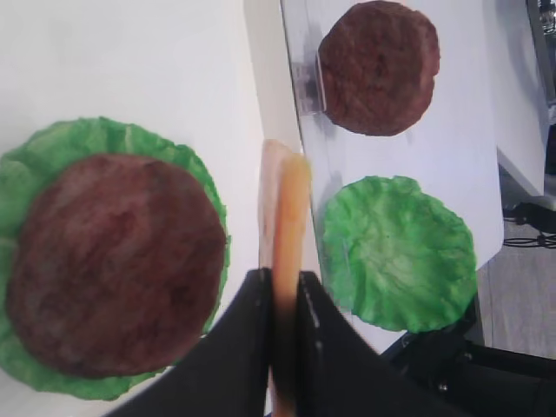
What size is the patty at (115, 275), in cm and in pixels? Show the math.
True span ≈ 8.8 cm
Opposite edges: (92, 377), (143, 156)
Span in pixels = sqrt((143 - 92)^2 + (377 - 156)^2) = 227 px
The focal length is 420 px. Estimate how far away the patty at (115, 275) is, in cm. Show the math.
Distance = focal length * true span / span in pixels = 420 * 8.8 / 227 = 16.3 cm
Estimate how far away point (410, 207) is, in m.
0.30
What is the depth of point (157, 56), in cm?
23.2
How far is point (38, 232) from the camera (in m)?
0.15
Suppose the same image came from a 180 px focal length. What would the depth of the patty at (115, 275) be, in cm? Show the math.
Distance = focal length * true span / span in pixels = 180 * 8.8 / 227 = 7.0 cm
